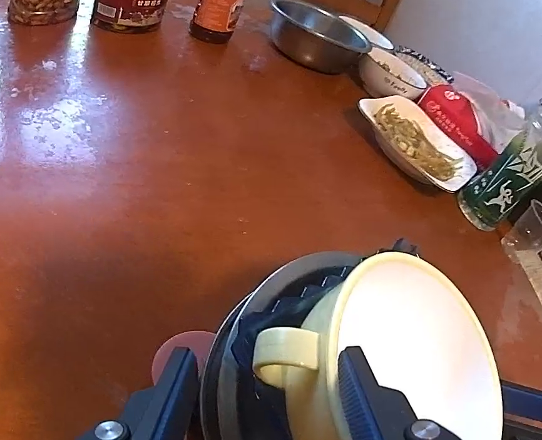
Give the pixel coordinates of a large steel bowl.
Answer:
[318, 32]

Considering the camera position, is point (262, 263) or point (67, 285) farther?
point (262, 263)

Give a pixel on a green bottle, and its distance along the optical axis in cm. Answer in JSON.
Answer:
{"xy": [506, 177], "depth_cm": 40.1}

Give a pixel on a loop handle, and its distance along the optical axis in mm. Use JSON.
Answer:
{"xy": [284, 353], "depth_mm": 117}

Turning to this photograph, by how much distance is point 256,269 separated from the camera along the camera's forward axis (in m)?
0.27

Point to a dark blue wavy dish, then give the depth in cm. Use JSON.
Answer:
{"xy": [267, 309], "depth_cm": 16.1}

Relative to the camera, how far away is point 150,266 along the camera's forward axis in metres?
0.24

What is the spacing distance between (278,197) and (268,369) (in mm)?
217

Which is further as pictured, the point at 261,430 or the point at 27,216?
the point at 27,216

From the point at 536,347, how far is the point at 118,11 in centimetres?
64.3

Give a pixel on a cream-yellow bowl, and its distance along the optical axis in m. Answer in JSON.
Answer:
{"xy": [418, 353], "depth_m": 0.159}

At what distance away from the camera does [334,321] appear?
0.12m

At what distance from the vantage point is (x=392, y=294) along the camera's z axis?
0.16m

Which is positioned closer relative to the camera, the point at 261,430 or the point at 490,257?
the point at 261,430

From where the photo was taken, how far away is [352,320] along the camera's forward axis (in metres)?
0.14

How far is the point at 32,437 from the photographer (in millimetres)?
144

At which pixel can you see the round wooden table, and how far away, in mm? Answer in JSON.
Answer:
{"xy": [55, 195], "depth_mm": 242}

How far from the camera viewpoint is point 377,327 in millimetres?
152

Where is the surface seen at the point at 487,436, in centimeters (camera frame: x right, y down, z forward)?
(10.2, 9.8, 13.7)

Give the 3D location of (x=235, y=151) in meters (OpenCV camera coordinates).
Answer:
(-0.032, -0.062, 0.346)

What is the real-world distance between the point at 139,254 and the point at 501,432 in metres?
0.23

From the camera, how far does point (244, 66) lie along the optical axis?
468 millimetres

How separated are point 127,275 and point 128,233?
32mm
